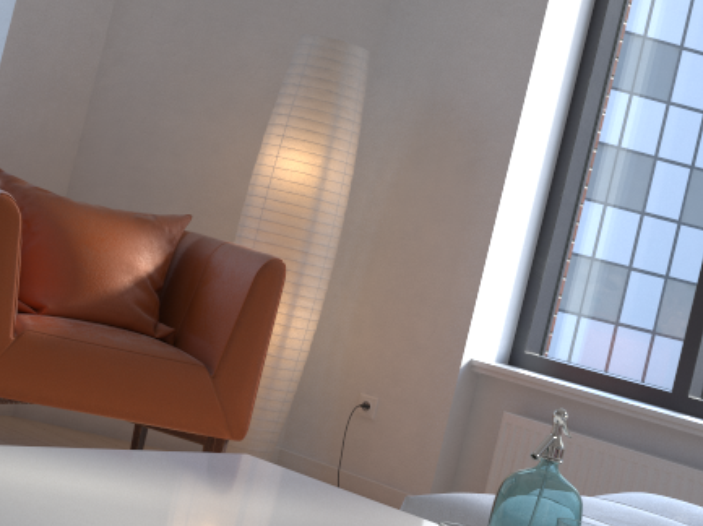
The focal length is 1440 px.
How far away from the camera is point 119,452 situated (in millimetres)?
2394

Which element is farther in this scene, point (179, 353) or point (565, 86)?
point (565, 86)

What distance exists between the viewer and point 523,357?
526 cm

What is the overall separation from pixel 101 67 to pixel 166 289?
1.01 metres

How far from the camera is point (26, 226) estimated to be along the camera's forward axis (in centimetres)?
426

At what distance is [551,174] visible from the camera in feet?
17.3

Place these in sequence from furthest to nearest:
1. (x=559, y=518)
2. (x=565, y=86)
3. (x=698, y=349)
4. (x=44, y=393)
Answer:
1. (x=565, y=86)
2. (x=698, y=349)
3. (x=44, y=393)
4. (x=559, y=518)

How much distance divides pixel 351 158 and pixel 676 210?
46.7 inches

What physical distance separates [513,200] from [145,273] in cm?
143

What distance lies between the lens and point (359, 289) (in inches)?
208

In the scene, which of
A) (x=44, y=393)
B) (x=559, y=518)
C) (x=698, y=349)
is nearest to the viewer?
(x=559, y=518)

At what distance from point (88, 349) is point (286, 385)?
1079 mm

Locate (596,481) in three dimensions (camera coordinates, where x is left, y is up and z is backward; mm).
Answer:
(-792, -704, -4735)

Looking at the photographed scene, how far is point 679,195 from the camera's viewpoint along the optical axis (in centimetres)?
515

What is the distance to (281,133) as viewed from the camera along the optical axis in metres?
4.84

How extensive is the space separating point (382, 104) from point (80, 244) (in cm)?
151

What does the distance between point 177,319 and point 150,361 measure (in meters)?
0.48

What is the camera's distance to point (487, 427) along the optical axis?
5.09 metres

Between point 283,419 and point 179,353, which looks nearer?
point 179,353

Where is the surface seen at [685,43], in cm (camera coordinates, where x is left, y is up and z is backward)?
(-120, 79, -520)

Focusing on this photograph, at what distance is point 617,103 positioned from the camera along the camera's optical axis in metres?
5.32

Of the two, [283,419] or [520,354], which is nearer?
[283,419]

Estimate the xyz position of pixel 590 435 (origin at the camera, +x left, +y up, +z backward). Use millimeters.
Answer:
(-788, -570, -4833)
